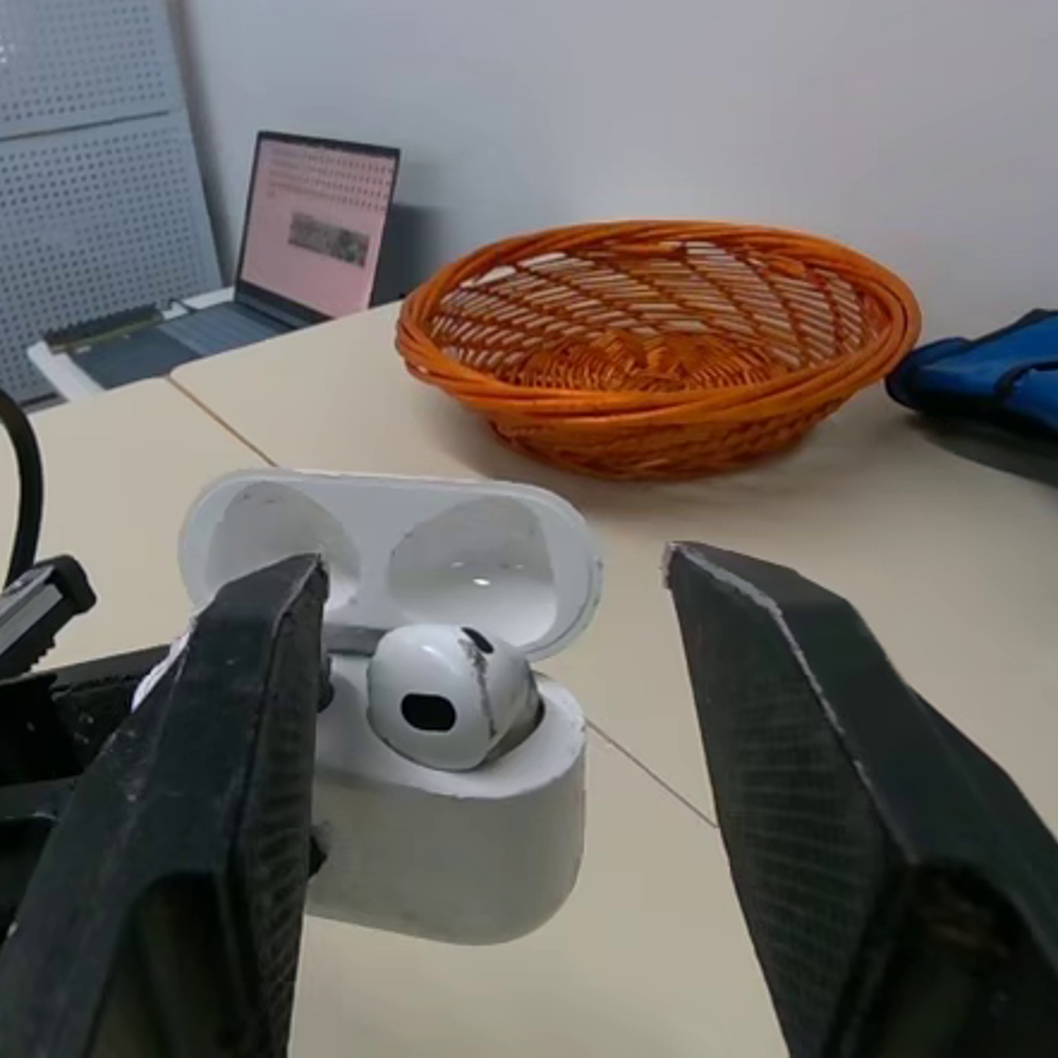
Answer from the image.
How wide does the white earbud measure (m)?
about 0.019 metres

